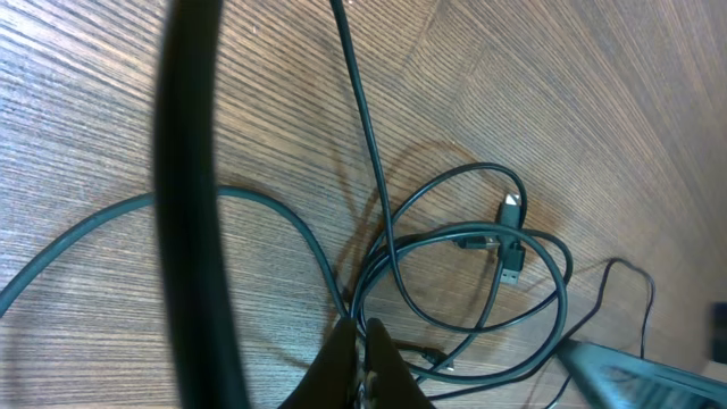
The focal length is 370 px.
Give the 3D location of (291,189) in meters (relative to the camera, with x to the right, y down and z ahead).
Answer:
(-0.032, -0.007, 0.160)

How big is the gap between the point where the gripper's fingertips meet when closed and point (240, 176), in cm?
8.5

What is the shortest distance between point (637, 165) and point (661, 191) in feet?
0.23

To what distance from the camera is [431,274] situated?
224mm

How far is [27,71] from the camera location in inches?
4.21

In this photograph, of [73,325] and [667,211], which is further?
[667,211]

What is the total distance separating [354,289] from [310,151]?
0.08 m

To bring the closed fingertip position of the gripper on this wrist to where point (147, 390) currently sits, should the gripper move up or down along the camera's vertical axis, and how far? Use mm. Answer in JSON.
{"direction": "down", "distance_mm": 46}

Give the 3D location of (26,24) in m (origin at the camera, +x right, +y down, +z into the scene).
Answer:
(-0.096, -0.051, 0.104)

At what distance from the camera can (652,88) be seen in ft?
0.93

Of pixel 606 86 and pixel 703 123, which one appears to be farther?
pixel 703 123

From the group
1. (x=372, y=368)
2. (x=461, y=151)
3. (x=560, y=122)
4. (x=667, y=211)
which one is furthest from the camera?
(x=667, y=211)

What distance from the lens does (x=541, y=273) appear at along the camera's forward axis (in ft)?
0.95

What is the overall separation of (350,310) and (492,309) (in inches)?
4.98

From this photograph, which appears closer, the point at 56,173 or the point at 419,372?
the point at 56,173

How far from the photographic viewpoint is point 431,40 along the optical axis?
0.564 feet

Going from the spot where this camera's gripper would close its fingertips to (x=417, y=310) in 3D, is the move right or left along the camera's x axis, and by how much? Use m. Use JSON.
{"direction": "right", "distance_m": 0.033}

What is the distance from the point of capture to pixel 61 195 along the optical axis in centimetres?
12.0

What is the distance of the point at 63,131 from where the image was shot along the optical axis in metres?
0.12

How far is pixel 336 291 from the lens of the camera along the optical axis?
18.9cm

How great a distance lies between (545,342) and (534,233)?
0.12 m

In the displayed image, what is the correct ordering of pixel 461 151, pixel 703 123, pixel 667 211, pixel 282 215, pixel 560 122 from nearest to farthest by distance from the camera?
1. pixel 282 215
2. pixel 461 151
3. pixel 560 122
4. pixel 703 123
5. pixel 667 211

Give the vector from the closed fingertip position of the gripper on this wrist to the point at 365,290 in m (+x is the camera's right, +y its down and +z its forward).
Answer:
(0.001, 0.012, 0.101)

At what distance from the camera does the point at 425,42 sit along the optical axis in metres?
0.17

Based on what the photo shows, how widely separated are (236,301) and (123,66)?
4.00 inches

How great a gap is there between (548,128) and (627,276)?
0.24m

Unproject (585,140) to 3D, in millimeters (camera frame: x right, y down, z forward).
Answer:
(158, -46, 261)
